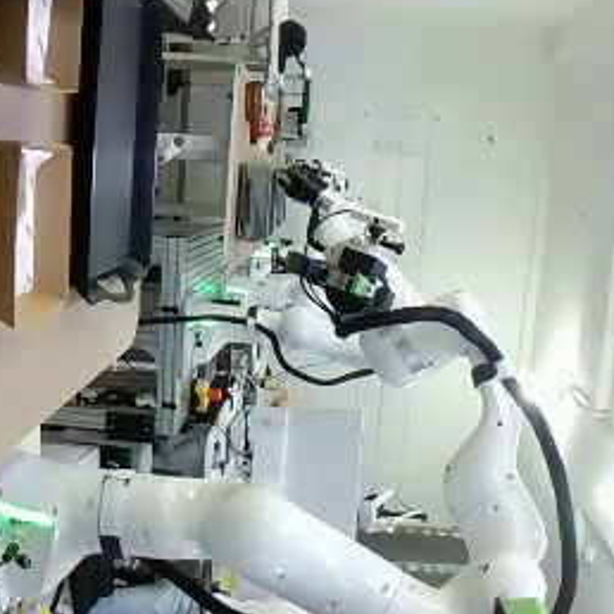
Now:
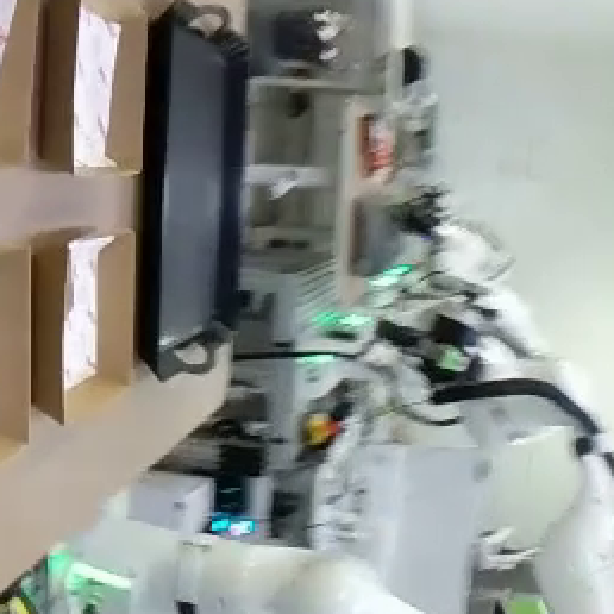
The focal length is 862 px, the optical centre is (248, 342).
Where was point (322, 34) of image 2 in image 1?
[208, 6]
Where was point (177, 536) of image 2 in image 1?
[95, 472]
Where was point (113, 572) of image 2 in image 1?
[35, 509]
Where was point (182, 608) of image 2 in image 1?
[104, 543]
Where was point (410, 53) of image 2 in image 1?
[288, 27]
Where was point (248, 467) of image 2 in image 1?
[136, 433]
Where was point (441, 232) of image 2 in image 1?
[328, 195]
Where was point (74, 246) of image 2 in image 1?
[25, 152]
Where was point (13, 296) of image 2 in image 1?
out of view
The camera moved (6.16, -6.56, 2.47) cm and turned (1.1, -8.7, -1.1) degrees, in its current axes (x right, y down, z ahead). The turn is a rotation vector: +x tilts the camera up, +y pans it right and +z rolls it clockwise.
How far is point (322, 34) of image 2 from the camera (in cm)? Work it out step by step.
Same point in image 1: (208, 6)
Lens distortion: too large to triangulate
Depth by eye ≈ 294.3 cm
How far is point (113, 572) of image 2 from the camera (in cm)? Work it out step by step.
Same point in image 1: (35, 509)
Lens distortion: too large to triangulate
Depth by eye ≈ 106.7 cm
